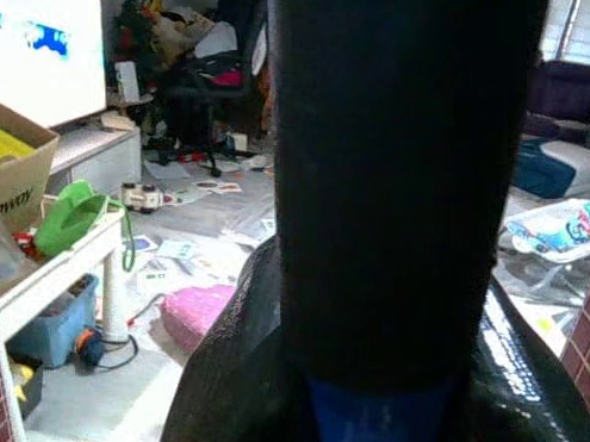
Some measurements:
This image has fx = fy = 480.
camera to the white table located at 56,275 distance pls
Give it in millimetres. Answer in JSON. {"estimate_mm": 1020}
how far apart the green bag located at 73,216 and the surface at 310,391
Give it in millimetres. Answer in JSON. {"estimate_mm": 1253}
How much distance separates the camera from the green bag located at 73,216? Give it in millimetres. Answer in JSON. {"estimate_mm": 1192}
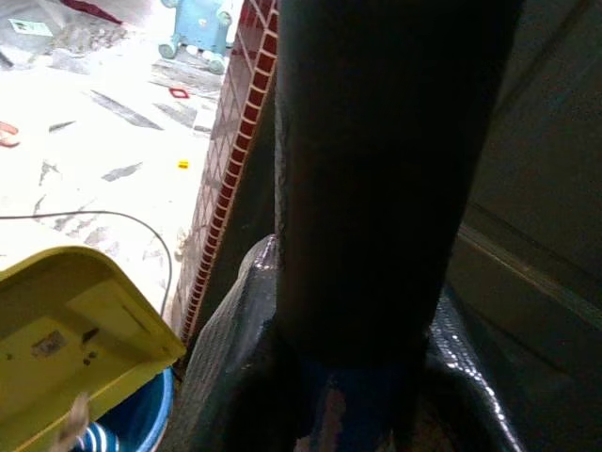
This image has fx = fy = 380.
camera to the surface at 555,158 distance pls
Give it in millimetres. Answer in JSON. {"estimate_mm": 379}
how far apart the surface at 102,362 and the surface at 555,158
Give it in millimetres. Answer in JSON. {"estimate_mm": 617}
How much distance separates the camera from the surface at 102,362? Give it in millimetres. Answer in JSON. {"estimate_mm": 541}
